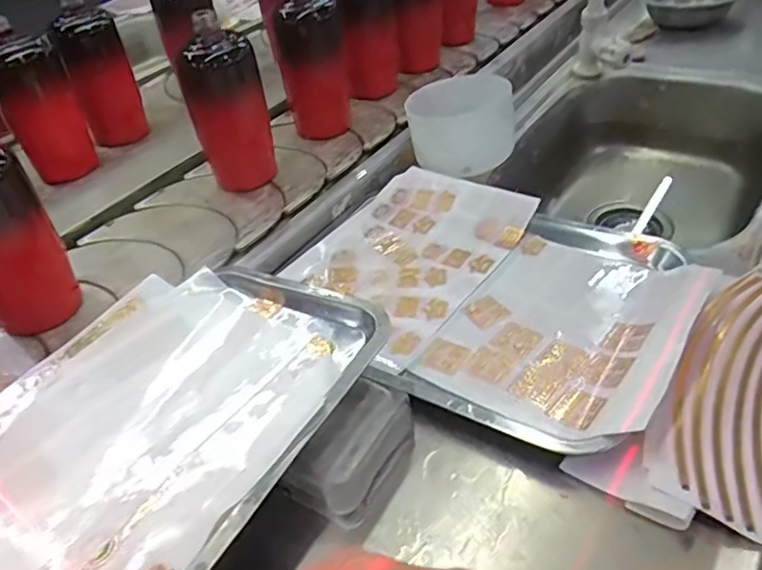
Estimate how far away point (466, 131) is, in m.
0.691
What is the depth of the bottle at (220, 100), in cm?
68.4
